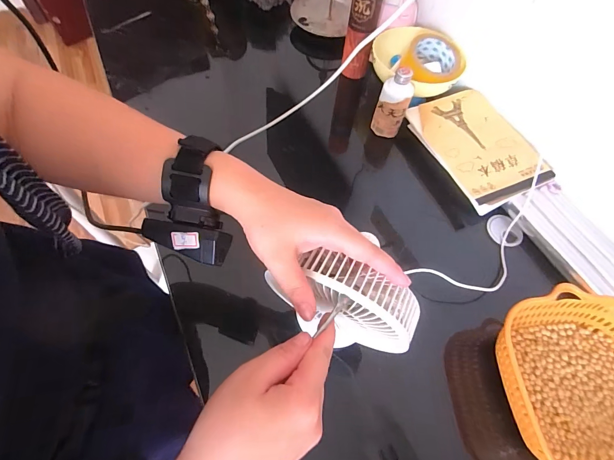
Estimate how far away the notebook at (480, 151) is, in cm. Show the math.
Edge pixels: (438, 98), (516, 195)
True size ≈ 21.5 cm
Size in the image = √((516 - 438)² + (195 - 98)²) = 124 px
Focal length ≈ 330 px
Distance from the camera = focal length × true size / size in the image = 330 × 21.5 / 124 = 57.2 cm
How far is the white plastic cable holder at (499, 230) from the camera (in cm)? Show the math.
Edge pixels: (486, 231), (522, 231)
True size ≈ 5.7 cm
Size in the image = 522 - 486 = 36 px
Distance from the camera = focal length × true size / size in the image = 330 × 5.7 / 36 = 52.2 cm
